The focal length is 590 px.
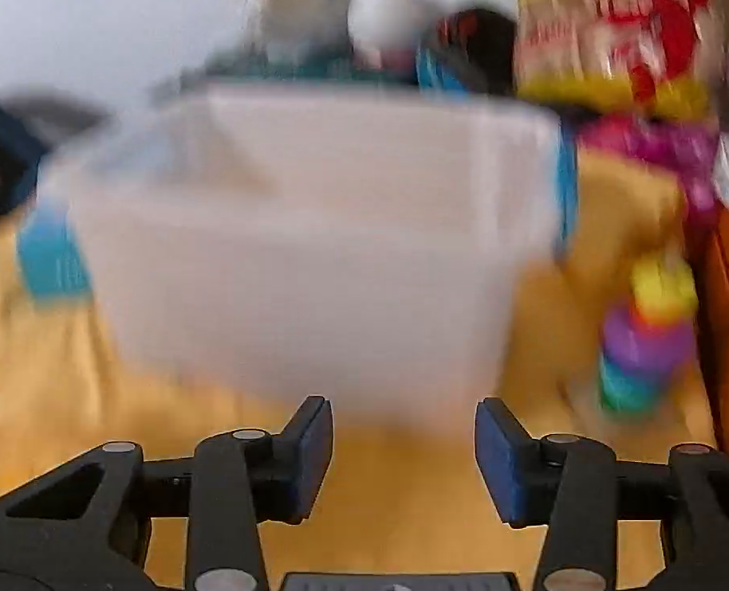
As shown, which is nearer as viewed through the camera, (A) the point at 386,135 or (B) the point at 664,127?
(A) the point at 386,135

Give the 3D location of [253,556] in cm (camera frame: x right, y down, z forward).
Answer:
(-1.3, 3.0, 6.4)

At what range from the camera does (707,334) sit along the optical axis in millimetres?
373

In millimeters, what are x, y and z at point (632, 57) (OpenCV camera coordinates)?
(230, -206, 447)

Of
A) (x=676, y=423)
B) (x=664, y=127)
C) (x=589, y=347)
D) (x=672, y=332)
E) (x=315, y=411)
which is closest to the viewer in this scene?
(x=315, y=411)

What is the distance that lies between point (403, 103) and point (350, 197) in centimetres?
7.9

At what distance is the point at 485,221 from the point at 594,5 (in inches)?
10.62

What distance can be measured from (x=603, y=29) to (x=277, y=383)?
41.5cm

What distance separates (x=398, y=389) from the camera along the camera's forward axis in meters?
0.296

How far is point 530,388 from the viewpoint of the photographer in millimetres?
345

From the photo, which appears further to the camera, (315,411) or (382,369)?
(382,369)

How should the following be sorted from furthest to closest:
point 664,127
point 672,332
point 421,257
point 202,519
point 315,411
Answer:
point 664,127 > point 672,332 > point 421,257 > point 315,411 > point 202,519

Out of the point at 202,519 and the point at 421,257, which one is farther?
the point at 421,257

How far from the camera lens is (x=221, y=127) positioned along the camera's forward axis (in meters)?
0.417

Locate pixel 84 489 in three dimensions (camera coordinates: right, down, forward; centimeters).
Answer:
(-4.3, 3.0, 8.1)

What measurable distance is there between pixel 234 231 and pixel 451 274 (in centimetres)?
9.4

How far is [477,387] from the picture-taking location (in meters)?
0.282

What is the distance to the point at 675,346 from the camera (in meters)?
0.272

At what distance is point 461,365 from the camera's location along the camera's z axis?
0.274 metres

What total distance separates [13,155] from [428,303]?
0.841 meters

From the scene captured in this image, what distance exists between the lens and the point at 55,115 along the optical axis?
992mm

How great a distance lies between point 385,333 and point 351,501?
0.088m

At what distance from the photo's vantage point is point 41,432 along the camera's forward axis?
30.9 cm
